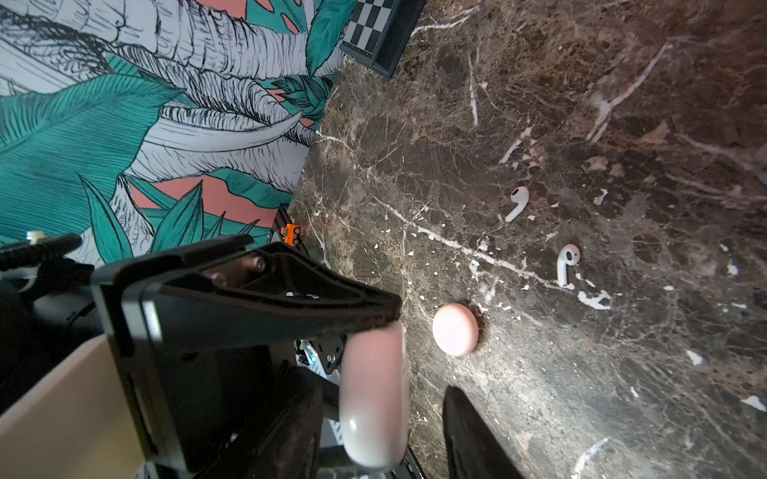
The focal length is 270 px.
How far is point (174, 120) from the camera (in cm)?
48.8
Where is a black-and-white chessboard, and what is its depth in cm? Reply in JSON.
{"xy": [366, 40], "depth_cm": 40.9}
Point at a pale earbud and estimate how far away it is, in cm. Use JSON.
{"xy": [568, 258], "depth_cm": 21.4}
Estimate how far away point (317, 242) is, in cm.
52.8
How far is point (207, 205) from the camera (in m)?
0.60
